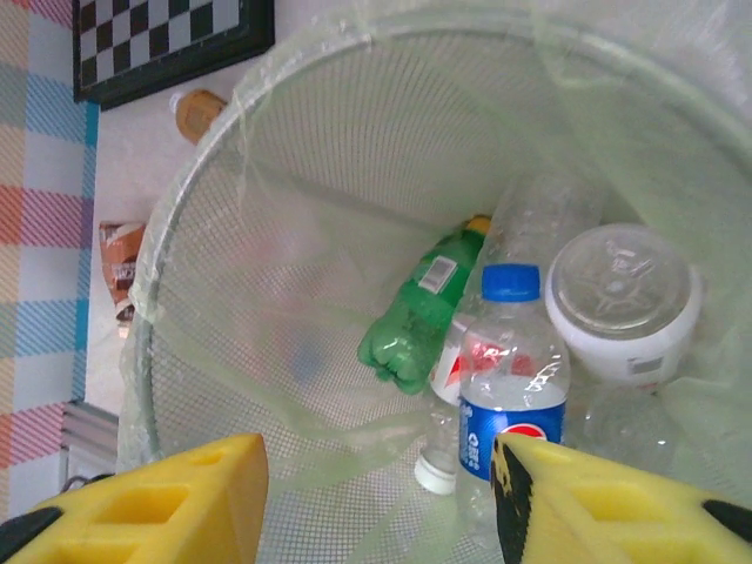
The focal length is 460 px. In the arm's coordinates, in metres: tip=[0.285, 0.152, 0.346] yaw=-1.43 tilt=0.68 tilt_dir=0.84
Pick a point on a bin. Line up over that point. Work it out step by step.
Bin: at (158, 319)
Where the gripper would land: (523, 362)
Offset right in the image ≈ -0.148 m
Offset up in the image ≈ 0.024 m
Image right, in the arm's axes = (cos(yaw), sin(yaw)) = (cos(-1.43), sin(-1.43)) = (0.140, -0.990)
Image up, in the arm's axes = (-sin(yaw), cos(yaw)) = (0.990, 0.140)
Move = offset right × image right + offset up × image up = -0.148 × (0.140, -0.990) + 0.024 × (0.990, 0.140) = (0.003, 0.150) m
Goal = tip + move = (0.285, 0.152) + (0.003, 0.150) = (0.288, 0.302) m
Distance to move = √(0.003² + 0.150²) = 0.150 m
Lined up already (within 0.02 m)? 0.150 ≥ 0.02, so no
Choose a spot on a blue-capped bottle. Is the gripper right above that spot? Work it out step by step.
Blue-capped bottle: at (511, 394)
Where the gripper would land: (523, 362)
Offset right in the image ≈ -0.005 m
Offset up in the image ≈ -0.016 m
Image right, in the arm's axes = (cos(yaw), sin(yaw)) = (cos(-1.43), sin(-1.43)) = (0.140, -0.990)
Image up, in the arm's axes = (-sin(yaw), cos(yaw)) = (0.990, 0.140)
Move = offset right × image right + offset up × image up = -0.005 × (0.140, -0.990) + (-0.016) × (0.990, 0.140) = (-0.017, 0.003) m
Goal = tip + move = (0.285, 0.152) + (-0.017, 0.003) = (0.268, 0.155) m
Distance to move = √((-0.017)² + 0.003²) = 0.017 m
Lined up (within 0.02 m)? 0.017 < 0.02, so yes
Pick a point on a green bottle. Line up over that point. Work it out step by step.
Green bottle: at (411, 319)
Where the gripper would land: (523, 362)
Offset right in the image ≈ -0.096 m
Offset up in the image ≈ 0.019 m
Image right, in the arm's axes = (cos(yaw), sin(yaw)) = (cos(-1.43), sin(-1.43)) = (0.140, -0.990)
Image up, in the arm's axes = (-sin(yaw), cos(yaw)) = (0.990, 0.140)
Move = offset right × image right + offset up × image up = -0.096 × (0.140, -0.990) + 0.019 × (0.990, 0.140) = (0.005, 0.098) m
Goal = tip + move = (0.285, 0.152) + (0.005, 0.098) = (0.290, 0.250) m
Distance to move = √(0.005² + 0.098²) = 0.098 m
Lined up already (within 0.02 m)? 0.098 ≥ 0.02, so no
